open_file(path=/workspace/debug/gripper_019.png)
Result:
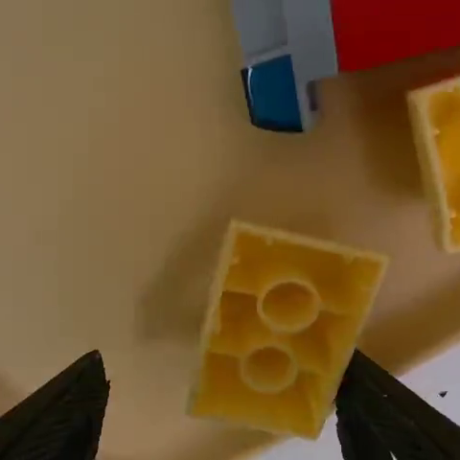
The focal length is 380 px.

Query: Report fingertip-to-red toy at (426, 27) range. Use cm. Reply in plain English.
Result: From the fingertips, the distance to the red toy at (426, 27) comes to 8.4 cm.
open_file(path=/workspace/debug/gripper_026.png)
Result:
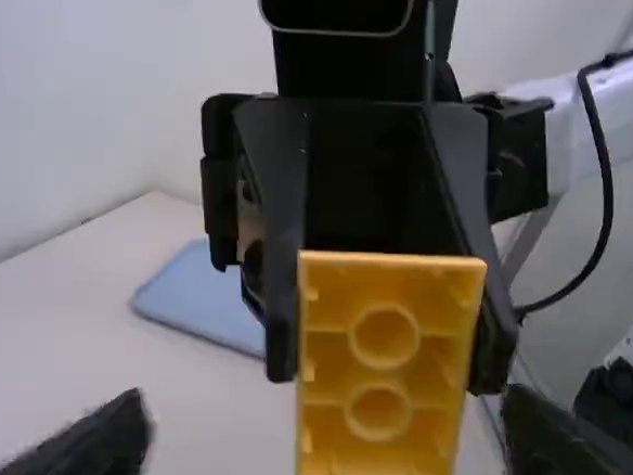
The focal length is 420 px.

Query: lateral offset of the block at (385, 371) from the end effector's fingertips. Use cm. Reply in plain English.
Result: I need to move sideways to line up with the block at (385, 371), and the move is 1.0 cm right.
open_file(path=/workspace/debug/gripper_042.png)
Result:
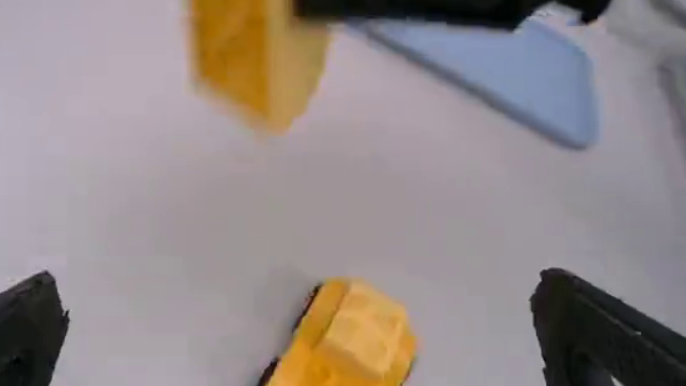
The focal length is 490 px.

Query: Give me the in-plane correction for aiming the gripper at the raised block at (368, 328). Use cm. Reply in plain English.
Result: Depth aside, aligning with the raised block at (368, 328) needs a move of 3.3 cm right and 11.8 cm down.
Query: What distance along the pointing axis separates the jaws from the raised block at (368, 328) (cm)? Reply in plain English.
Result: To be level with the raised block at (368, 328), the gripper must still advance 9.4 cm.
